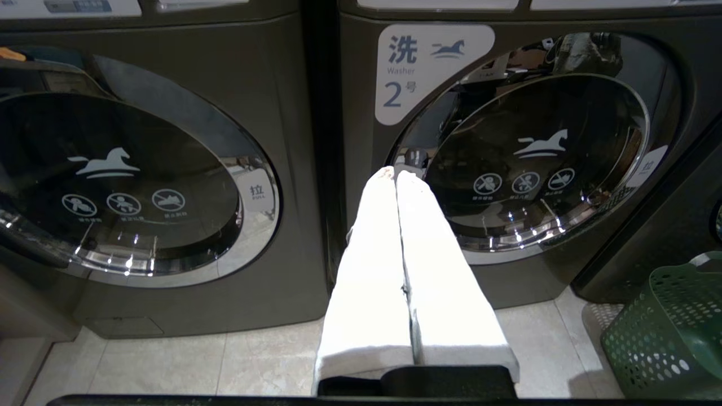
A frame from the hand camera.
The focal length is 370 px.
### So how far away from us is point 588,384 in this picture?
98.6 centimeters, roughly.

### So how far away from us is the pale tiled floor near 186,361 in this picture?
100.9 centimeters, roughly.

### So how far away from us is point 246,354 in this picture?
102.5 centimeters, roughly.

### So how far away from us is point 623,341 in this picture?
97.8 centimeters, roughly.

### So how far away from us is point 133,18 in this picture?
41.8 centimeters, roughly.

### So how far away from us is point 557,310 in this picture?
112.4 centimeters, roughly.

